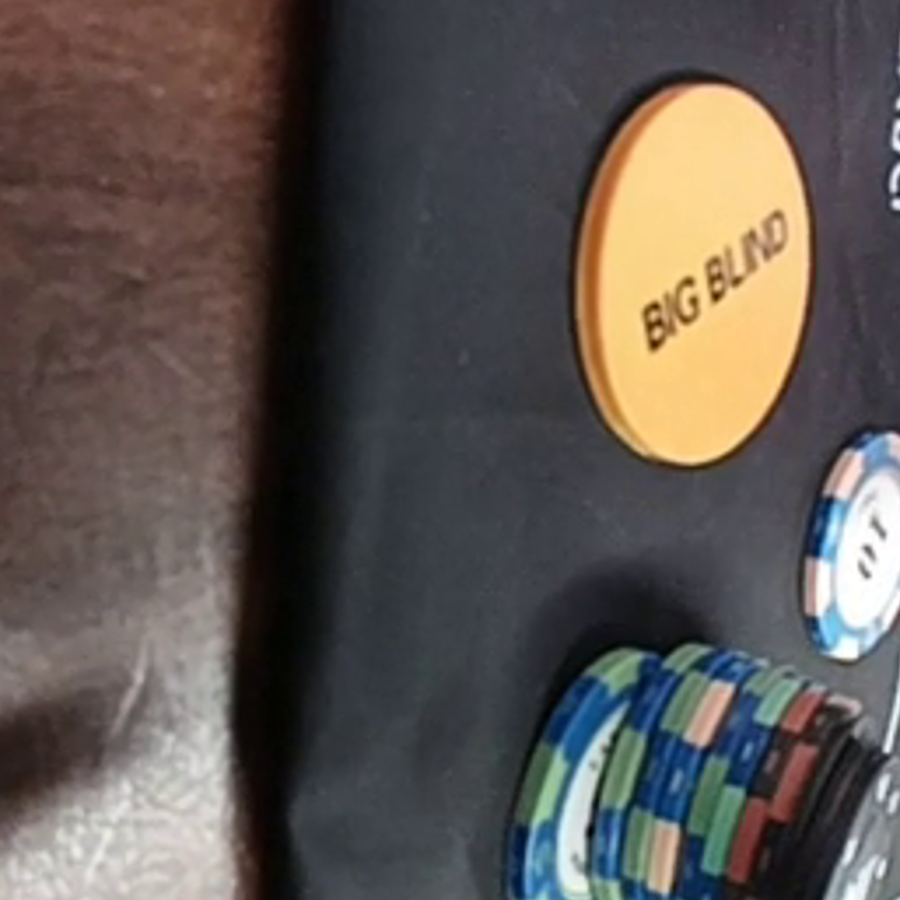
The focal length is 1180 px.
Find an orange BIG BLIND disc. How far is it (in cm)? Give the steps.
Position in the image: (698, 211)
Opposite edges: (693, 85), (693, 464)
Size in pixels = 464 − 85 = 379 px
Physical size ≈ 4.8 cm
Distance from the camera = focal length × physical size ÷ size in pixels = 1180 × 4.8 ÷ 379 = 14.9 cm
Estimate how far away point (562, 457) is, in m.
0.133
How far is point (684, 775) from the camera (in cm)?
13.3
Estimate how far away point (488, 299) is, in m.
0.121
